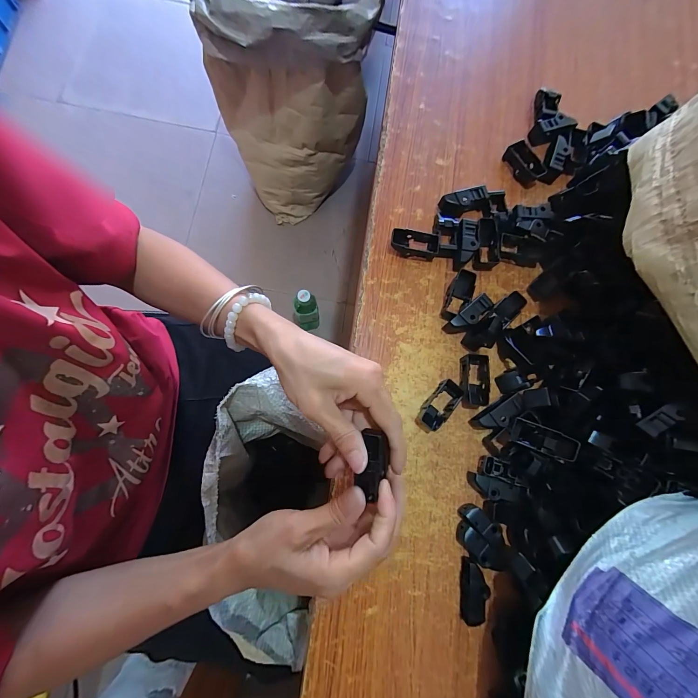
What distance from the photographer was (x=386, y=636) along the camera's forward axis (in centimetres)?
26.9

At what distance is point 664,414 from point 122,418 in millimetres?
457

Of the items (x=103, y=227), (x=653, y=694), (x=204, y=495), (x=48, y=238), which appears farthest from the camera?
(x=204, y=495)

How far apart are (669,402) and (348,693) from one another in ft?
1.152

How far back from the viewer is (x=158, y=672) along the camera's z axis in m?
0.576

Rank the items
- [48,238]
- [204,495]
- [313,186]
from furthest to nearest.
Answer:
1. [313,186]
2. [204,495]
3. [48,238]

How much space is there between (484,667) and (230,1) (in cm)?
97.2

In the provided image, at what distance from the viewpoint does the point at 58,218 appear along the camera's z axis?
211 mm

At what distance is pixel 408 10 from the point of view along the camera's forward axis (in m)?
0.395

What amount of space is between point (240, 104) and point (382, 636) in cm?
100.2

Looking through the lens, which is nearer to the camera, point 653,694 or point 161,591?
point 653,694

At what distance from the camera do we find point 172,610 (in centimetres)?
22.7

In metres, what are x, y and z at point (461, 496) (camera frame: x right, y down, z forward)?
(0.106, 0.140, 0.298)

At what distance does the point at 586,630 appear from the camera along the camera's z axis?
0.196 m

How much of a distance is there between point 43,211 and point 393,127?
1.130 ft

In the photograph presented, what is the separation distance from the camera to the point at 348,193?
0.984 m

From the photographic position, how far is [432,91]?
0.381 meters

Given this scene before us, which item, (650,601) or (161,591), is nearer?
(650,601)

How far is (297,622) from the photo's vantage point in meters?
0.437

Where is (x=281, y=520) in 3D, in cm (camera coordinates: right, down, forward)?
(-4.6, 11.8, 21.8)

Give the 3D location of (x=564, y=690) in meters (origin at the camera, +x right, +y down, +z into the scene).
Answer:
(0.131, 0.207, 0.192)

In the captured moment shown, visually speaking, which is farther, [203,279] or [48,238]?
[203,279]

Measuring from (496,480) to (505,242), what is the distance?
0.248 m
